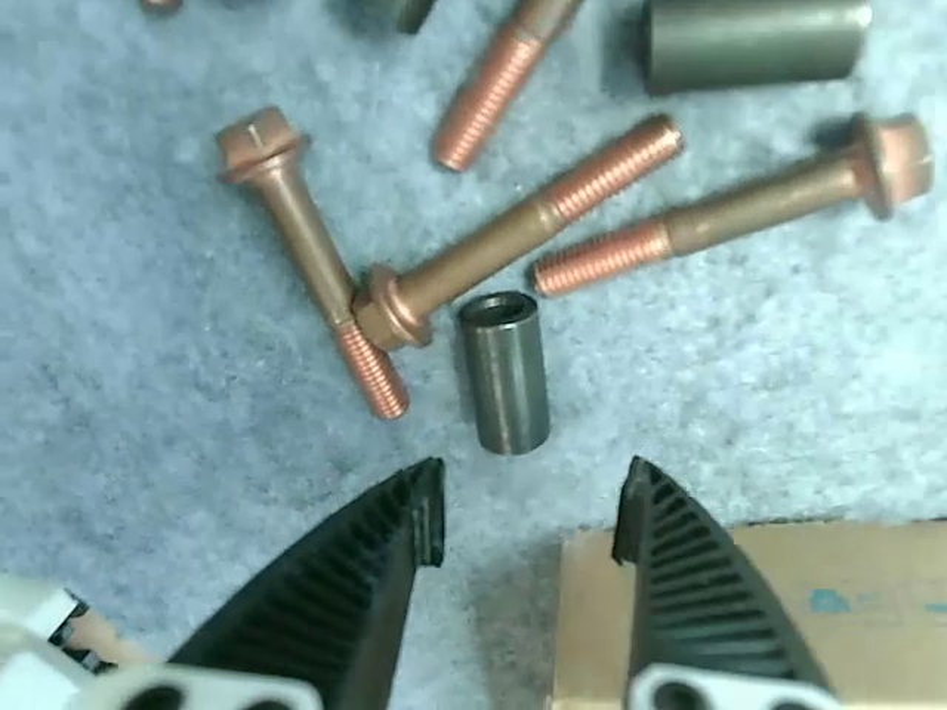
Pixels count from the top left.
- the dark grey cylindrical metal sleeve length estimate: 37 mm
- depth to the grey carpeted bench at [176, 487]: 192 mm
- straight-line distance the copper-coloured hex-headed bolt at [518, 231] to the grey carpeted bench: 128 mm
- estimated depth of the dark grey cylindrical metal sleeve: 144 mm
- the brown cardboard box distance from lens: 139 mm
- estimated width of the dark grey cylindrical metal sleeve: 17 mm
